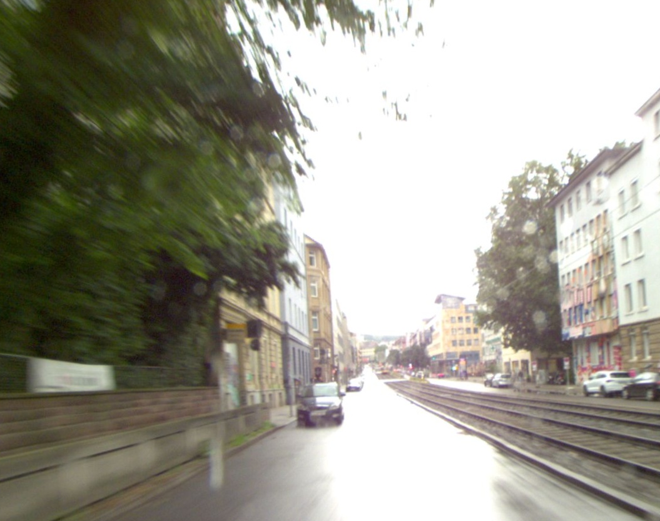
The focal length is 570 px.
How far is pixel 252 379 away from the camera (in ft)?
83.3

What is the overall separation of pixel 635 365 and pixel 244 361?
25056mm

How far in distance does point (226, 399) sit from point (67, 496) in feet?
47.3

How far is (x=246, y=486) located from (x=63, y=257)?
692 cm

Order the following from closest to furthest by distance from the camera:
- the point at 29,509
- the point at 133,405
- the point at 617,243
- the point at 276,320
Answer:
the point at 29,509 < the point at 133,405 < the point at 276,320 < the point at 617,243

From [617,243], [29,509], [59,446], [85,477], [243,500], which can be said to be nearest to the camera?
[29,509]

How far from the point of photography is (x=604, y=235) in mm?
43019

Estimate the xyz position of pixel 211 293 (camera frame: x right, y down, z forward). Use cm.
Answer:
(-367, 117, 1905)

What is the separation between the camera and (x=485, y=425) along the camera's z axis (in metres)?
13.2

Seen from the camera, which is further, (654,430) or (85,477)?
(654,430)

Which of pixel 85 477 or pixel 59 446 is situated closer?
pixel 85 477

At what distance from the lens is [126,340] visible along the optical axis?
1481 cm

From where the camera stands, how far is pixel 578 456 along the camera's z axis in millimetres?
8351

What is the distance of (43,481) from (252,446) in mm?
8398

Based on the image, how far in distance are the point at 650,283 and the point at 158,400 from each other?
3042cm

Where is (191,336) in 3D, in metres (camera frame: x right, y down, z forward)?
(-4.24, 2.51, 18.58)

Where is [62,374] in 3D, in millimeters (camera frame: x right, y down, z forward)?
(-4963, 2236, 11269)

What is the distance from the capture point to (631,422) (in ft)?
40.4

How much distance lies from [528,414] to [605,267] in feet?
100

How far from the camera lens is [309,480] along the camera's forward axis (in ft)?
30.6

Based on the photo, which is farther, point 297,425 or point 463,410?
point 297,425

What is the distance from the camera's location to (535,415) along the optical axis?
16034 millimetres

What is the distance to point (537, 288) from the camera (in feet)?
183
